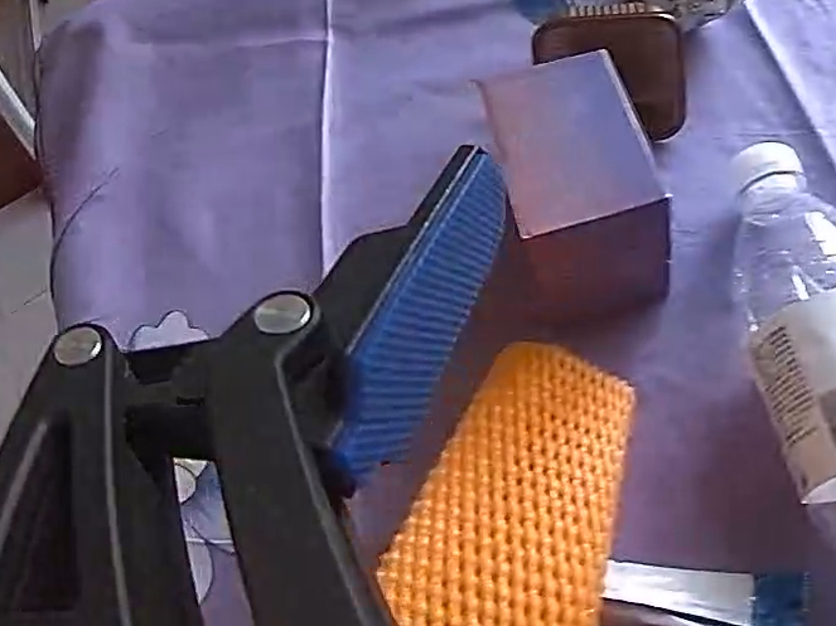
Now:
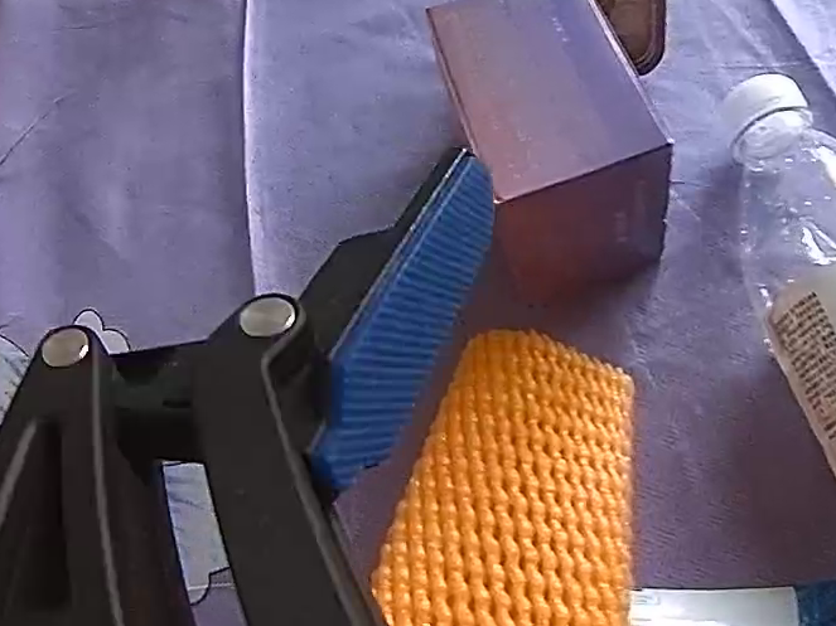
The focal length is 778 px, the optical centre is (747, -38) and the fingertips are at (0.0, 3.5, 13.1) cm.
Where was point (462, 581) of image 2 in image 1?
[470, 530]
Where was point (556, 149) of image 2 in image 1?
[576, 197]
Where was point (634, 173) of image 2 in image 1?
[640, 220]
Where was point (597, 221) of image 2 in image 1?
[608, 258]
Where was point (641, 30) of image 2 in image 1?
[663, 102]
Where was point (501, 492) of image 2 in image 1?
[511, 466]
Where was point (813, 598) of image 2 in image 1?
[768, 586]
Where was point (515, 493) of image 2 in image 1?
[523, 467]
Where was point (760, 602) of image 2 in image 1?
[722, 584]
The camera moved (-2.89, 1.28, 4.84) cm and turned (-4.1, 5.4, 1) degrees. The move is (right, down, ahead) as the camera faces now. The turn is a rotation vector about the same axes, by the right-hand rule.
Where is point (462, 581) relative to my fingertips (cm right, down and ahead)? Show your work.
Match in image 1: (470, 530)
Lens distortion: noticeable, but triangulation still works here
Without the rotation = (470, 530) rotated by (4.1, -5.4, -1) degrees = (410, 473)
Parallax in y = 473 − 581 = -108 px
Pixels from centre = 473 − (-38) = 511 px
Depth = (focal length × move down − pixels from centre × move ahead) ÷ parallax = (778 × 1.28 − 511 × 4.84) ÷ (-108) = (995.84 − 2473.24) ÷ (-108) = -1477.4 ÷ (-108) = 13.7 cm
Right of the camera ≈ -7.1 cm
Down from the camera ≈ 15.4 cm
Offset = (right, down, depth) − fingertips = (-7.1, 15.4, 13.7) − (0.0, 3.5, 13.1) = (-7.1, 11.9, 0.6) cm
Would closing now pinch that exact spot? no
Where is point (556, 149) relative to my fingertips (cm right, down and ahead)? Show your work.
Match in image 1: (576, 197)
Lens distortion: small
Without the rotation = (576, 197) rotated by (4.1, -5.4, -1) degrees = (505, 146)
Parallax in x = 505 − 556 = -51 px
Pixels from centre = 505 − 747 = -242 px
Depth = (focal length × move right − pixels from centre × move ahead) ÷ parallax = (778 × (-2.89) − (-242) × 4.84) ÷ (-51) = (-2248.42 − (-1171.28)) ÷ (-51) = -1077.14 ÷ (-51) = 21.1 cm
Right of the camera ≈ -5.4 cm
Down from the camera ≈ 5.3 cm
Offset = (right, down, depth) − fingertips = (-5.4, 5.3, 21.1) − (0.0, 3.5, 13.1) = (-5.4, 1.8, 8.0) cm
Would closing now pinch that exact spot? no
